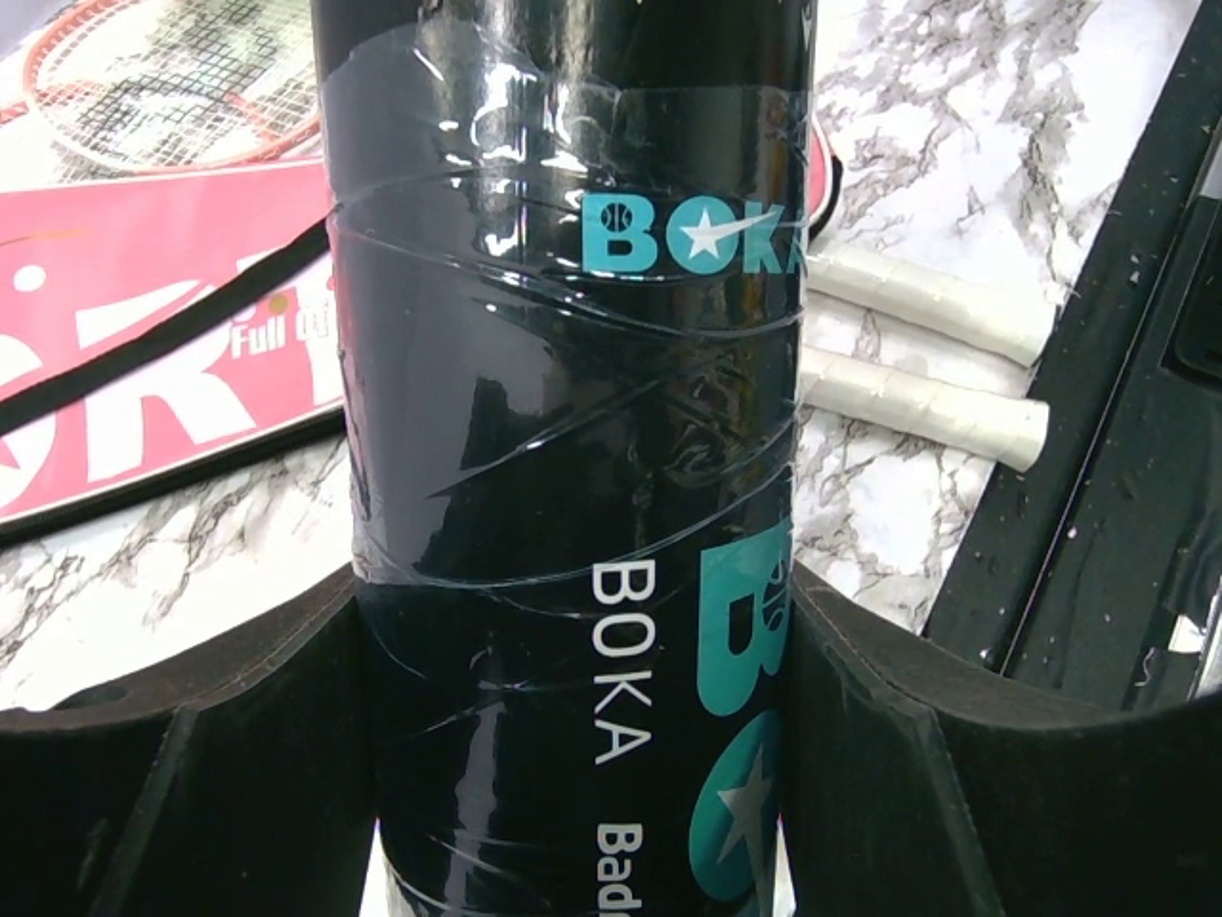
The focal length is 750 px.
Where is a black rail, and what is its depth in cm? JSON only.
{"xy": [1127, 478], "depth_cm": 32.3}
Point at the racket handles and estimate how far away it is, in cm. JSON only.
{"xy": [925, 404], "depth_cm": 32.2}
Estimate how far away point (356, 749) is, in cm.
11.3
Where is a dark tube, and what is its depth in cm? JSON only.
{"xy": [564, 440], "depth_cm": 8.2}
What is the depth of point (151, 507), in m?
0.363
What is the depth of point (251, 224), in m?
0.399
